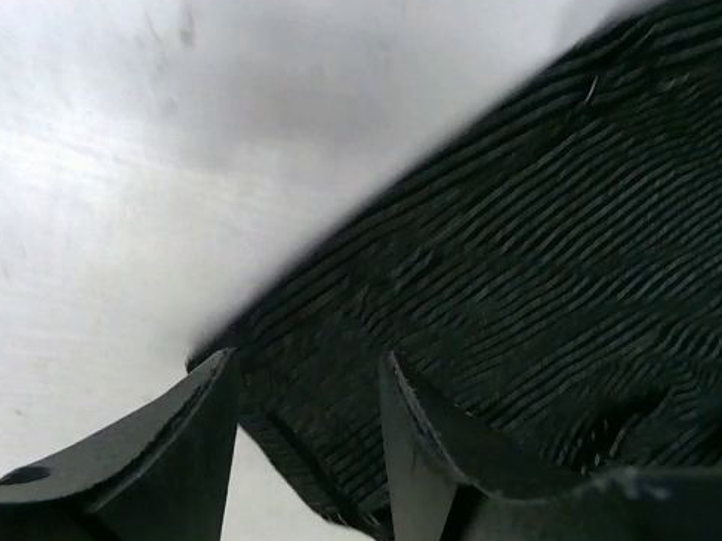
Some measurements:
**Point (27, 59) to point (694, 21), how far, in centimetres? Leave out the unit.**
21.1

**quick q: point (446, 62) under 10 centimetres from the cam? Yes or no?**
no

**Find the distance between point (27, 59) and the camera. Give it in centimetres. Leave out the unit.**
16.7

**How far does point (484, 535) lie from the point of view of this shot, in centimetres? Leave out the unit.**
4.9

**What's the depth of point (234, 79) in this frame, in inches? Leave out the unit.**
7.2

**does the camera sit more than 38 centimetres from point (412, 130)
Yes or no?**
no

